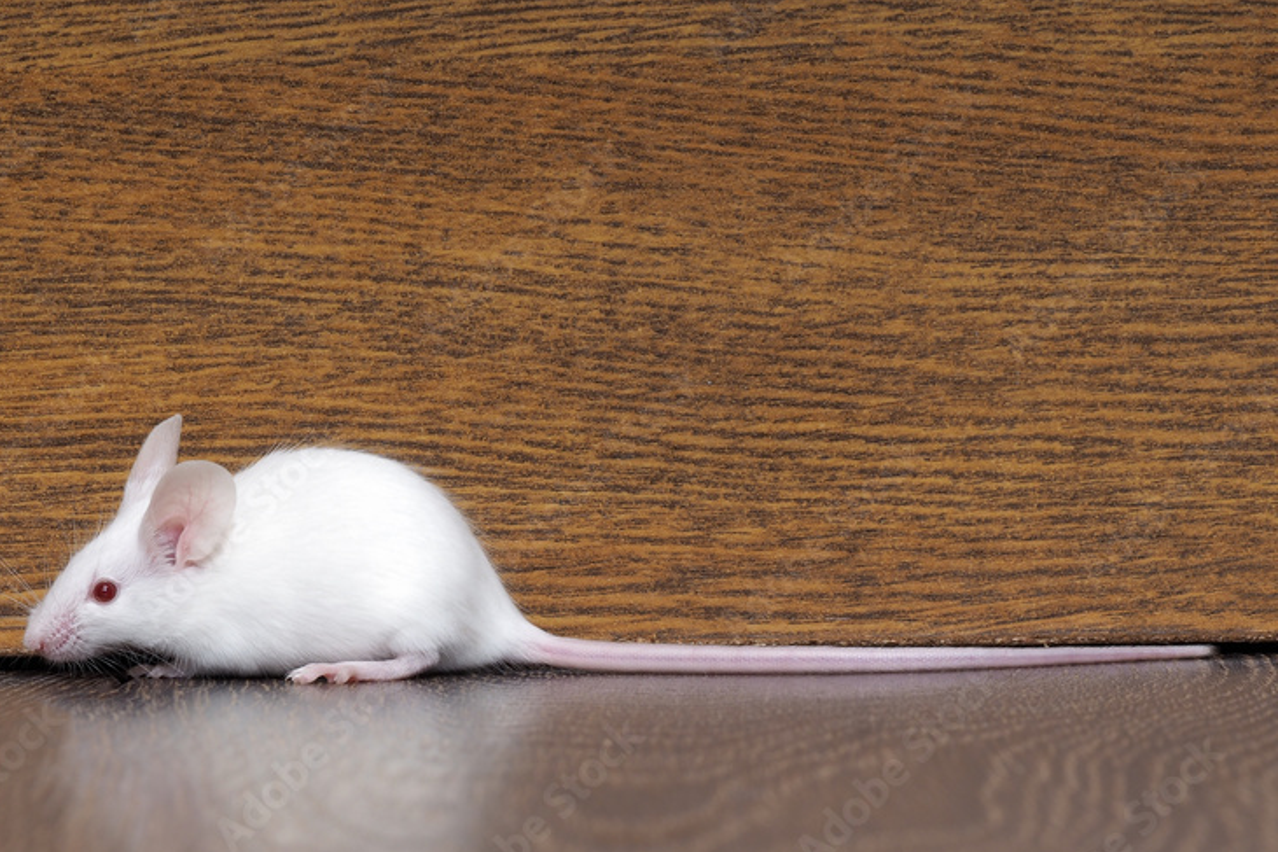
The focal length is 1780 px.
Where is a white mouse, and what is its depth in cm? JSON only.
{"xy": [355, 583], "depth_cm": 24.5}
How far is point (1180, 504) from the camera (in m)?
0.29
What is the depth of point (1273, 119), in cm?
28.9
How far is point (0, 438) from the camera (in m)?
0.29
